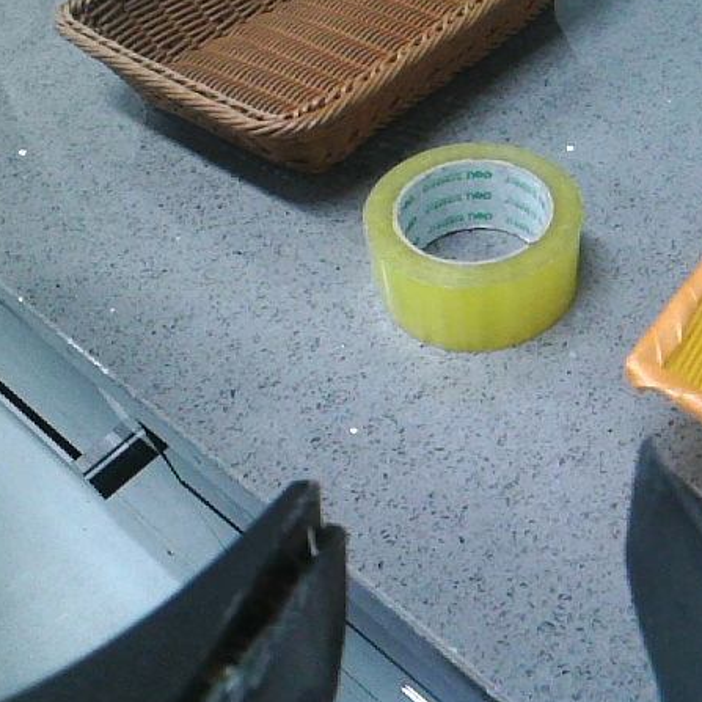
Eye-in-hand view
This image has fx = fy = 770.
Input: Give your best guess for how wide the yellow tape roll @ (489, 305) is. Answer in a sentence.
Output: That'd be about 10.2 centimeters.
